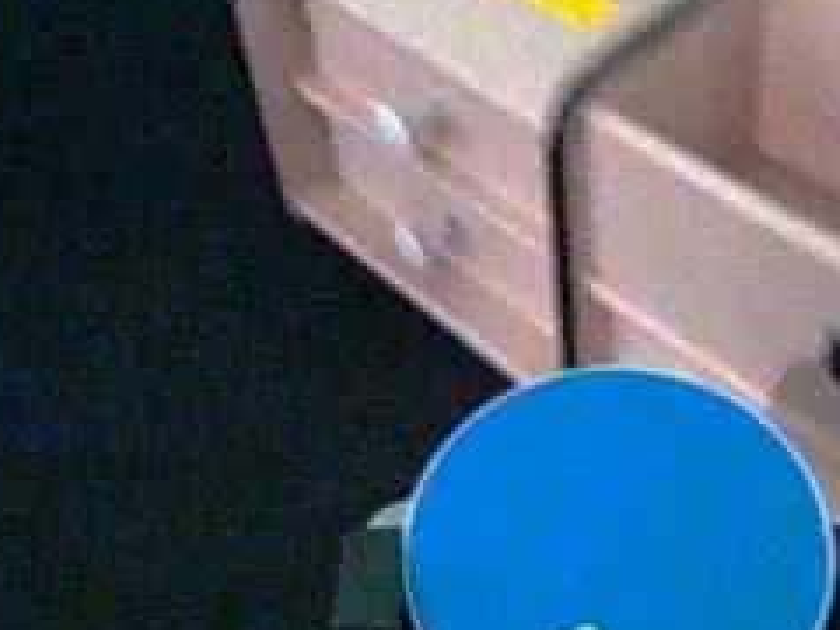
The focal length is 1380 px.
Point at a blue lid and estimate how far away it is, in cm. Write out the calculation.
Position in the image: (621, 544)
Endpoints: (407, 561), (831, 561)
Size in pixels = 831 − 407 = 424 px
Physical size ≈ 4.5 cm
Depth = focal length × physical size / size in pixels = 1380 × 4.5 / 424 = 14.6 cm
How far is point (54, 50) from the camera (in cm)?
46.2
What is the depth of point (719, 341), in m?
0.280
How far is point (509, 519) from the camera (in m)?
0.151
